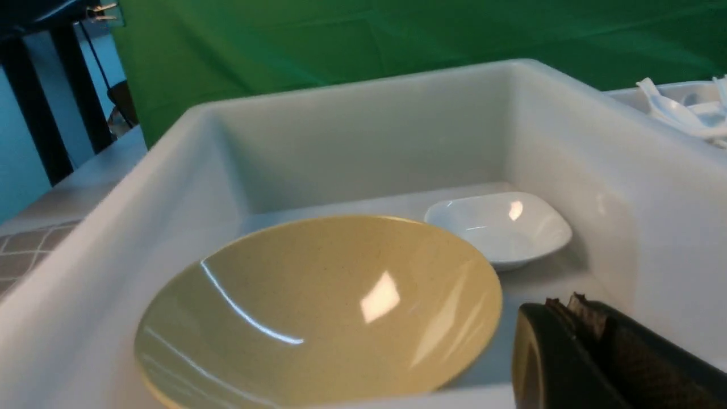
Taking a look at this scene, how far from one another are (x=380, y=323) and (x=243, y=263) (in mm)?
119

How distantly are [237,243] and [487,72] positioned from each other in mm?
365

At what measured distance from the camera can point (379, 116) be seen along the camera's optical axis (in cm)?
62.2

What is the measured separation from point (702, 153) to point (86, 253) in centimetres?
39.1

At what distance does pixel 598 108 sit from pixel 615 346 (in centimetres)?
41.3

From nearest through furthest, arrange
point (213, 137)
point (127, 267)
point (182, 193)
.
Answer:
1. point (127, 267)
2. point (182, 193)
3. point (213, 137)

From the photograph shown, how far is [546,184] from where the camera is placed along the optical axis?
0.567 metres

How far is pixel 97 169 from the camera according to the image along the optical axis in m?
0.913

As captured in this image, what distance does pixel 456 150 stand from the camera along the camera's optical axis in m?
0.639

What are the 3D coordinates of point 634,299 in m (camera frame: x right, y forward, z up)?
(0.211, 0.406, -0.070)

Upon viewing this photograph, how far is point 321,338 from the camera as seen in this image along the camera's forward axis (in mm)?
400

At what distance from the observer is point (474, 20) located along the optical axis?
0.635 m

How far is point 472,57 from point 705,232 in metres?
0.399

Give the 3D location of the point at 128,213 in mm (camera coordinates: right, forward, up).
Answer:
(-158, 343, -2)

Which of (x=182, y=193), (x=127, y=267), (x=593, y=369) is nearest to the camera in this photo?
(x=593, y=369)

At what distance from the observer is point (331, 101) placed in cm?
61.6

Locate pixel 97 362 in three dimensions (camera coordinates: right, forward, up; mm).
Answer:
(-142, 273, -80)

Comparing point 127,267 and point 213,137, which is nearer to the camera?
point 127,267

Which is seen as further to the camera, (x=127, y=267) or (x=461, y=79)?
(x=461, y=79)

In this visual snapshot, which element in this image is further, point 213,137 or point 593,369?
point 213,137

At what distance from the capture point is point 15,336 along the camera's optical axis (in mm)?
225

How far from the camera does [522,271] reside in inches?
19.13

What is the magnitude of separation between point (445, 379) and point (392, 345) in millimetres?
116
